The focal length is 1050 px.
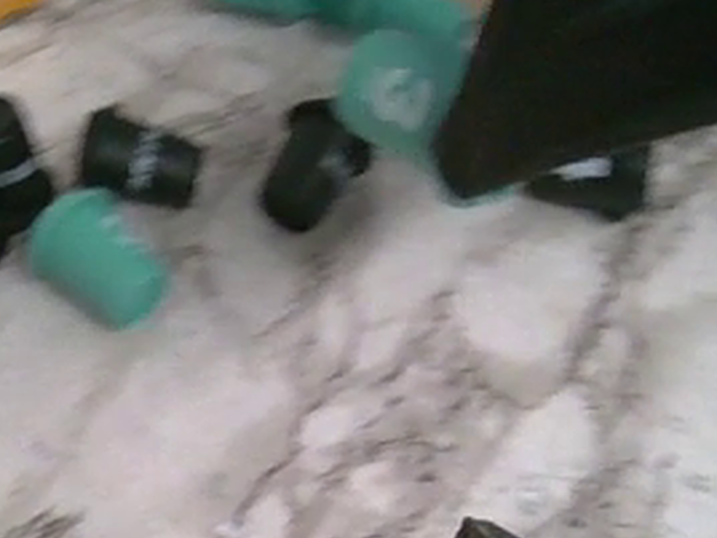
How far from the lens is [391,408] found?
0.339 m

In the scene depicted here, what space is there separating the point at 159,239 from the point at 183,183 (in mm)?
22

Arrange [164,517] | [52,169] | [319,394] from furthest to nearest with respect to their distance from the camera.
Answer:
[52,169] > [319,394] > [164,517]

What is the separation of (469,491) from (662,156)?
0.179 meters

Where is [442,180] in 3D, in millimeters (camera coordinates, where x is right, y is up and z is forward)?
(17, 18, 238)

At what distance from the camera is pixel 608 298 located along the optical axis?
38.0cm

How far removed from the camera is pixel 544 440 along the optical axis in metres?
0.335

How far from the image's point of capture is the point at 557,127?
8.73 inches

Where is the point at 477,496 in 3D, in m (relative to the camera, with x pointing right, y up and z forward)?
(0.035, -0.068, 0.318)

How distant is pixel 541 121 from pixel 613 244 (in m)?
0.186

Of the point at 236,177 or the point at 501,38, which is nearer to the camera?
the point at 501,38

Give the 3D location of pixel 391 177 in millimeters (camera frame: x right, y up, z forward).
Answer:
(11, 34, 418)

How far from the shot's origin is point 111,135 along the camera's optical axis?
14.89 inches

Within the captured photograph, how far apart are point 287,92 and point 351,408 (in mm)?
166

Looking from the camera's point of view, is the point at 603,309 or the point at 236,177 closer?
the point at 603,309

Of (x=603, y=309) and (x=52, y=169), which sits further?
(x=52, y=169)

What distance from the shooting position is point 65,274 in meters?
0.346

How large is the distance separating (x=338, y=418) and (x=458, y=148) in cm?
12.8

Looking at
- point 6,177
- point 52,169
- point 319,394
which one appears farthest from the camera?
point 52,169

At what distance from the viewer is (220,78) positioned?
1.498ft

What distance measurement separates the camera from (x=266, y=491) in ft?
1.025

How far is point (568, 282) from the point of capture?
38.4 cm

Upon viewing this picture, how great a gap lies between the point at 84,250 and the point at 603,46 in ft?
0.626
